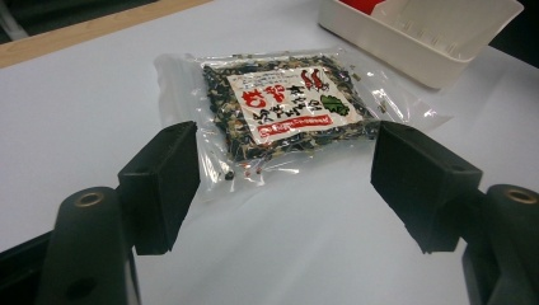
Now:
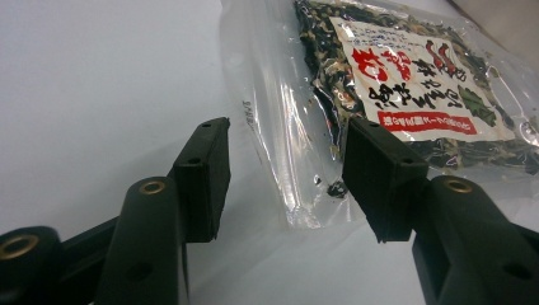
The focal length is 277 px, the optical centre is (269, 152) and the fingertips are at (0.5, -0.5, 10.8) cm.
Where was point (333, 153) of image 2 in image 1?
[227, 157]
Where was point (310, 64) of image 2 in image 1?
[213, 110]
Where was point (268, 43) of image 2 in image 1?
[187, 104]
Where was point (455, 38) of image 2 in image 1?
[327, 62]
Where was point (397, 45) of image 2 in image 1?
[275, 81]
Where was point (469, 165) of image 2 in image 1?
[326, 144]
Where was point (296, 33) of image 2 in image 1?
[204, 93]
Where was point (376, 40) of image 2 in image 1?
[260, 81]
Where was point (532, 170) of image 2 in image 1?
[372, 137]
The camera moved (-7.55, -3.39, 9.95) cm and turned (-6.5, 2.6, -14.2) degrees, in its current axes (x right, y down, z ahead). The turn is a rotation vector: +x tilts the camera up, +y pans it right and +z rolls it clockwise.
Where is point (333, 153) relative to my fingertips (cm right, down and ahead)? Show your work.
In image 1: (227, 157)
Lens distortion: small
Corrected for the turn = (227, 157) rotated by (6.5, -2.6, 14.2) degrees = (218, 114)
Parallax in x = 218 - 333 = -115 px
Pixels from centre = 218 - 269 = -51 px
Depth = (focal length * move right - pixels from centre * move ahead) / parallax = (277 * (-7.55) - (-51) * 9.95) / (-115) = (-2091.35 - (-507.45)) / (-115) = -1583.9 / (-115) = 13.8 cm
Right of the camera = (x - centre x) * depth / focal length = (333 - 269) * 13.8 / 277 = 3.2 cm
Down from the camera = (y - centre y) * depth / focal length = (153 - 152) * 13.8 / 277 = 0.0 cm
From the fingertips = (right, down, depth) - fingertips = (3.2, 0.0, 13.8) - (0.5, -0.5, 10.8) = (2.7, 0.5, 3.0) cm
If I closed now, would that point be between the fingertips? no
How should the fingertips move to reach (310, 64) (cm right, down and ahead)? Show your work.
In image 1: (213, 110)
Lens distortion: small
Corrected for the turn = (213, 110) rotated by (6.5, -2.6, 14.2) degrees = (215, 62)
Parallax in x = 215 - 310 = -95 px
Pixels from centre = 215 - 269 = -54 px
Depth = (focal length * move right - pixels from centre * move ahead) / parallax = (277 * (-7.55) - (-54) * 9.95) / (-95) = (-2091.35 - (-537.3)) / (-95) = -1554.05 / (-95) = 16.4 cm
Right of the camera = (x - centre x) * depth / focal length = (310 - 269) * 16.4 / 277 = 2.4 cm
Down from the camera = (y - centre y) * depth / focal length = (64 - 152) * 16.4 / 277 = -5.2 cm
From the fingertips = (right, down, depth) - fingertips = (2.4, -5.2, 16.4) - (0.5, -0.5, 10.8) = (1.9, -4.7, 5.6) cm
If I closed now, would that point be between the fingertips? no
